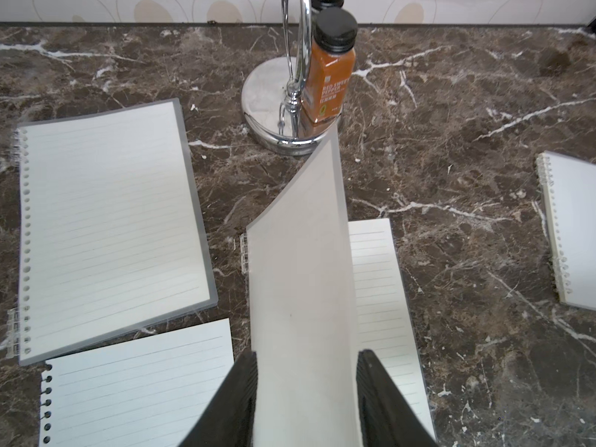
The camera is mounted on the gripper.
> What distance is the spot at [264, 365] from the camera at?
Its depth is about 0.168 meters.
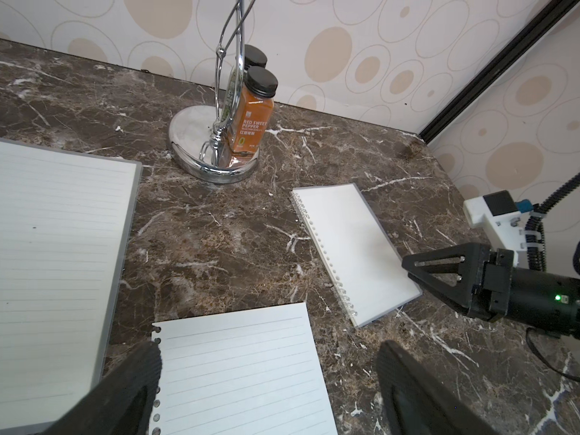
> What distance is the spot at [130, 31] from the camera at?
Its depth is about 0.391 meters.
